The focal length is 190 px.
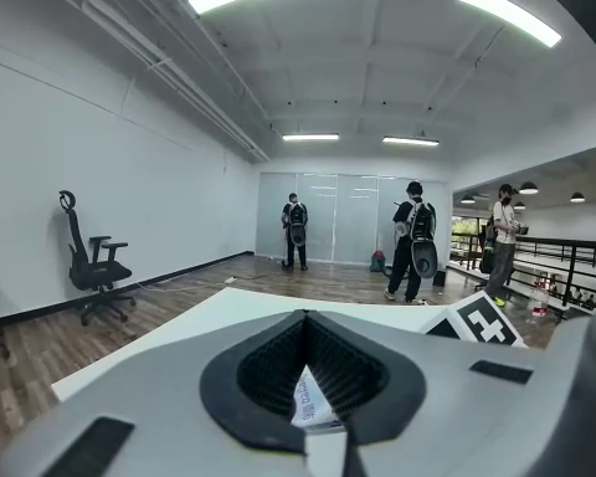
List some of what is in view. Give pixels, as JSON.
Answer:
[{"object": "pack", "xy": [306, 399]}]

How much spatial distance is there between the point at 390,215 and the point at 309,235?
2091mm

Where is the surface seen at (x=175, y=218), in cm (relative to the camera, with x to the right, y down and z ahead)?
(-185.2, -28.4, 255.2)

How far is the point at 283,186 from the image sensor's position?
4769mm

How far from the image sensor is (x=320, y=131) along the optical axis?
441.2cm

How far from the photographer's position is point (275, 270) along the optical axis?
3.666m

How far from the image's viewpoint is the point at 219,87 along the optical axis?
2622 mm

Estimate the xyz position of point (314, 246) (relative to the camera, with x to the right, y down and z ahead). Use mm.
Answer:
(420, 207, 4701)

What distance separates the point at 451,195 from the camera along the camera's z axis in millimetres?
3945

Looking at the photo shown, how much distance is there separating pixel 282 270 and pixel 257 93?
12.091 ft

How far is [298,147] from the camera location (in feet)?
15.293

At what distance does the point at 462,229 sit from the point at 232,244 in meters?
5.960

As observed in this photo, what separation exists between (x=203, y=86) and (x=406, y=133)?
4.646 meters

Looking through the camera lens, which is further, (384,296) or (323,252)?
(323,252)

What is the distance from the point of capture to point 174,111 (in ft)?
7.050

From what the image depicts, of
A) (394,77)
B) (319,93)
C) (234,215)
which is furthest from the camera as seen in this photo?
(234,215)

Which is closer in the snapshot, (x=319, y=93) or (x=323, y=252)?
(x=319, y=93)

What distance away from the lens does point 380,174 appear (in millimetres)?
4326
